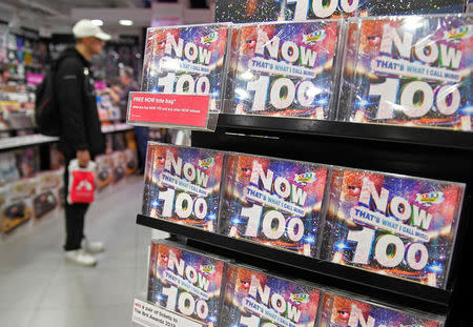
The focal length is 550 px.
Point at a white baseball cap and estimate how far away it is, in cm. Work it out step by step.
Position in the image: (88, 31)
Opposite edges: (74, 25), (110, 37)
Apparent size = sqrt((110 - 74)**2 + (37 - 25)**2) = 38 px
True size ~ 27.3 cm
Depth = focal length * true size / apparent size = 550 * 27.3 / 38 = 395.1 cm
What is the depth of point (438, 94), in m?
2.025
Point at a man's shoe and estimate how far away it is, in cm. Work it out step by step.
Position in the image: (81, 258)
Opposite edges: (65, 253), (96, 262)
Apparent size = sqrt((96 - 65)**2 + (262 - 253)**2) = 32 px
True size ~ 23.3 cm
Depth = focal length * true size / apparent size = 550 * 23.3 / 32 = 400.5 cm
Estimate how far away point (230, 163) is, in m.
2.288
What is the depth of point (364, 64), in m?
2.097
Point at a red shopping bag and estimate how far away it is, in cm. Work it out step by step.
Position in the image: (81, 183)
Opposite edges: (76, 160), (80, 202)
Apparent size = sqrt((80 - 76)**2 + (202 - 160)**2) = 42 px
True size ~ 29.3 cm
Depth = focal length * true size / apparent size = 550 * 29.3 / 42 = 383.7 cm
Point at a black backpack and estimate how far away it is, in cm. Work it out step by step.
Position in the image: (47, 104)
Opposite edges: (47, 135), (53, 62)
Apparent size = sqrt((53 - 47)**2 + (135 - 62)**2) = 73 px
True size ~ 50.4 cm
Depth = focal length * true size / apparent size = 550 * 50.4 / 73 = 379.7 cm
